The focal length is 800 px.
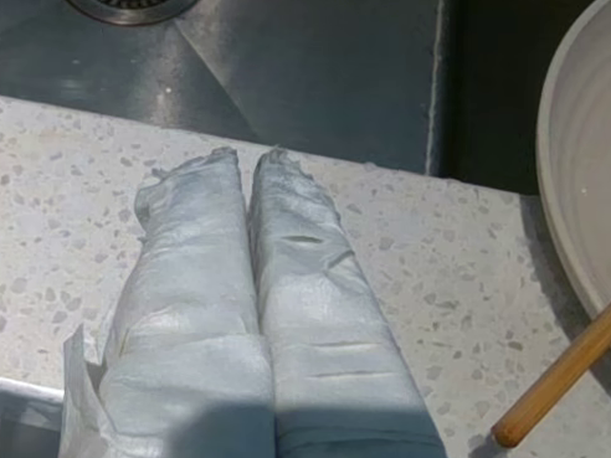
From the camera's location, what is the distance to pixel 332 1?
0.616 m

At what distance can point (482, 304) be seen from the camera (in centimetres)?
24.3

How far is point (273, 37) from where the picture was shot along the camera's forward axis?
595 mm

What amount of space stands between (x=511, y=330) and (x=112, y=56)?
414 millimetres

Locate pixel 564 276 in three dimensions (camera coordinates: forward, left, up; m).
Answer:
(0.249, -0.074, -0.014)

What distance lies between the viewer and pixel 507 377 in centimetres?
23.1

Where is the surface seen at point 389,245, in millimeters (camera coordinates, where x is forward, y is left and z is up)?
(246, -24, -5)

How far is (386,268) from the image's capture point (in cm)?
24.4

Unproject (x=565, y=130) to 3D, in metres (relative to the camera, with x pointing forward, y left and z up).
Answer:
(0.266, -0.079, 0.031)

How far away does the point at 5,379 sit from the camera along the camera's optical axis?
202mm

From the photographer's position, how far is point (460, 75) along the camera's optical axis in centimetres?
57.5

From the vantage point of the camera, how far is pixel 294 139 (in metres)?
0.560

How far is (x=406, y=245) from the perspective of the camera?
9.73 inches
